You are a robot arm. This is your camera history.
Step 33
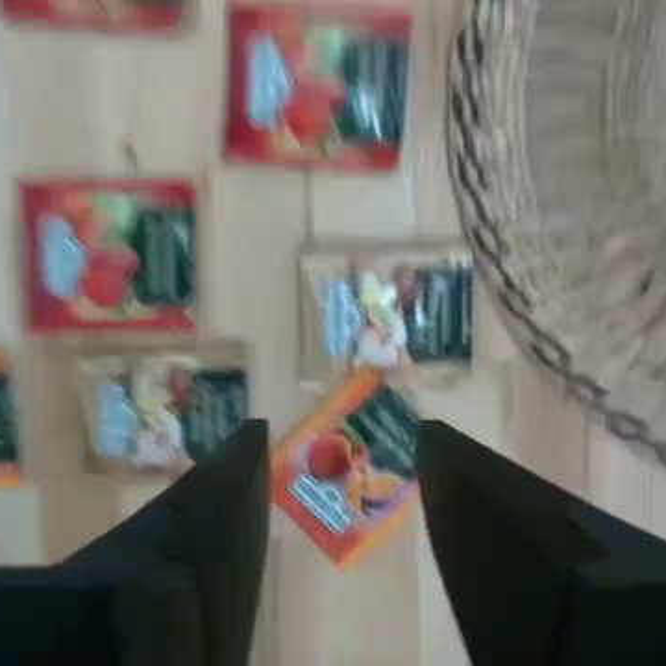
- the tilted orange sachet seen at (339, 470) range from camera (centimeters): 27.6
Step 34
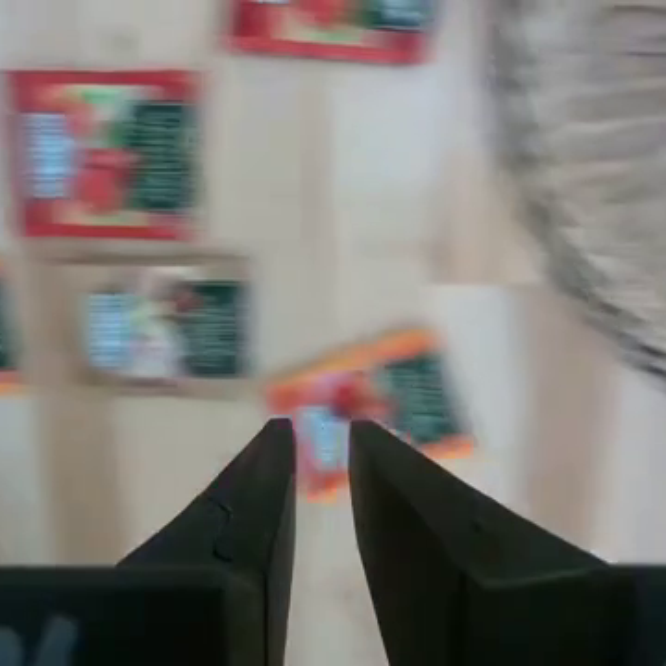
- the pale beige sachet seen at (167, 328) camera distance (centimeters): 26.3
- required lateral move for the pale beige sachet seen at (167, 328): left
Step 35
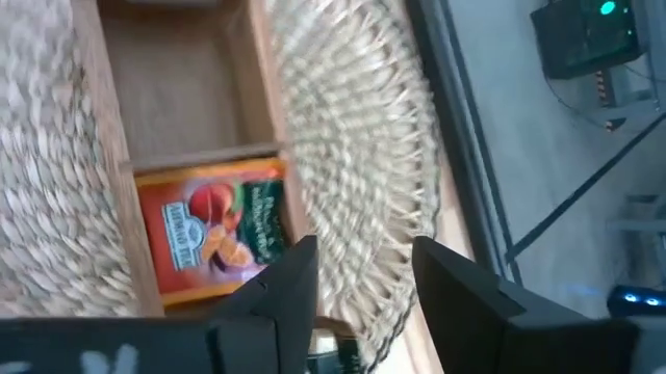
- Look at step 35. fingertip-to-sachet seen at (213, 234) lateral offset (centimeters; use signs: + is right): -6.4
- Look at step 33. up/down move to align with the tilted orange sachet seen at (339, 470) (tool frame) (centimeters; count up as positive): -9.9
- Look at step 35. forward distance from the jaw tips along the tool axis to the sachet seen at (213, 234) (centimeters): 3.6
